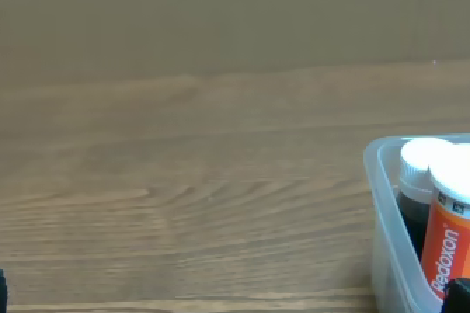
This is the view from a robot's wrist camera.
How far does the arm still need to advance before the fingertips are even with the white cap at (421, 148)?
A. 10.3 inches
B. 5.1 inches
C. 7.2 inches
B. 5.1 inches

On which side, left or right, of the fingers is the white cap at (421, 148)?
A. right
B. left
A. right

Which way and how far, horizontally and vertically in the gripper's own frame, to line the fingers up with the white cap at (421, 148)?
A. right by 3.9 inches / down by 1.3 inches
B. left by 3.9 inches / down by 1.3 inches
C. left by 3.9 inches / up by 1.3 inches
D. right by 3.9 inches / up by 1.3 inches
A. right by 3.9 inches / down by 1.3 inches

